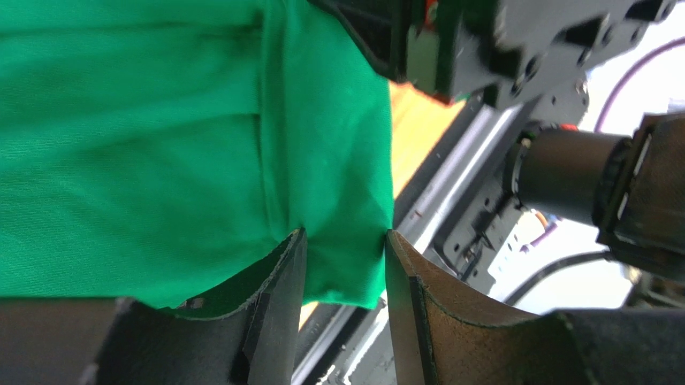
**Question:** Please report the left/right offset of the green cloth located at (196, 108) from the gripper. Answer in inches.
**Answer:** Left: 2.2 inches

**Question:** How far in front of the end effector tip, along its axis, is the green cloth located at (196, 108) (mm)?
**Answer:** Around 26 millimetres

